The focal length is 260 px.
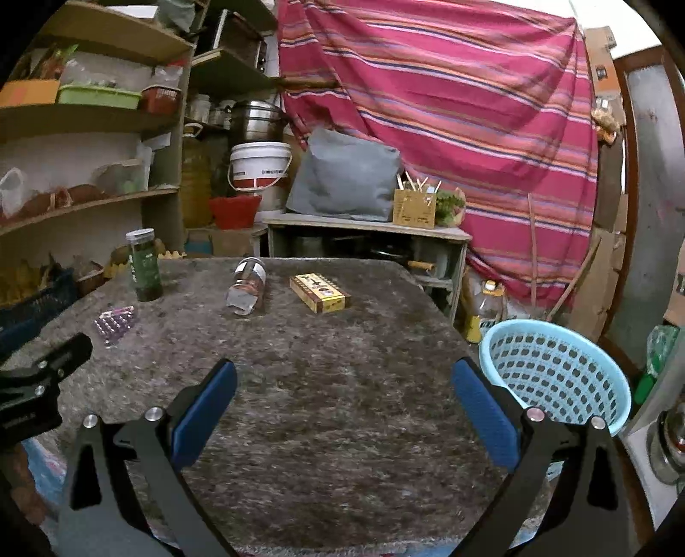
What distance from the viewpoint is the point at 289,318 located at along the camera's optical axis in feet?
1.218

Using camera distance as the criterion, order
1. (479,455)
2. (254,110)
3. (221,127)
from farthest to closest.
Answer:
(221,127)
(254,110)
(479,455)

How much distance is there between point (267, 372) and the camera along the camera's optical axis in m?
0.254

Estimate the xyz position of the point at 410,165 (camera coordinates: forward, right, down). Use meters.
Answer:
(1.163, 0.321, -0.558)

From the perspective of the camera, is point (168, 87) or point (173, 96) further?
point (173, 96)

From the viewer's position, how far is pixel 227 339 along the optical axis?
1.011 feet

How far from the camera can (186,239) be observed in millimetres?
919

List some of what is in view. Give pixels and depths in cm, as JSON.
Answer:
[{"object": "green jar", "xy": [144, 266], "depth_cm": 37.2}, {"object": "light blue basket", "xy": [557, 373], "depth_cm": 31.8}, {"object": "yellow box", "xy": [319, 292], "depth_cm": 40.9}, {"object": "striped red cloth", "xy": [450, 107], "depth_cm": 100.9}, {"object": "oil bottle", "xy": [488, 309], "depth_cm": 108.6}, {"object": "low bench", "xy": [368, 227], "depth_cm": 89.2}]

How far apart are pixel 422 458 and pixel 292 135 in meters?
1.440

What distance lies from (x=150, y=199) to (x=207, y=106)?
0.581m

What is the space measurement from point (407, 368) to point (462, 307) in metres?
1.059

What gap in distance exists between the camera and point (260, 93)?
3.759 feet

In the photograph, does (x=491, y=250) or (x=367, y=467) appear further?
(x=491, y=250)

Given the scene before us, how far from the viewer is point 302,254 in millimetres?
1080

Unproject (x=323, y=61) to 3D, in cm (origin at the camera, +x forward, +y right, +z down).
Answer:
(100.6, -10.4, -113.2)

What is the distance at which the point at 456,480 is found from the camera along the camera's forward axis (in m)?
0.136

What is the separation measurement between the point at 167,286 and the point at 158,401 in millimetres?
341

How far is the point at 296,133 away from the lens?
1.226 meters
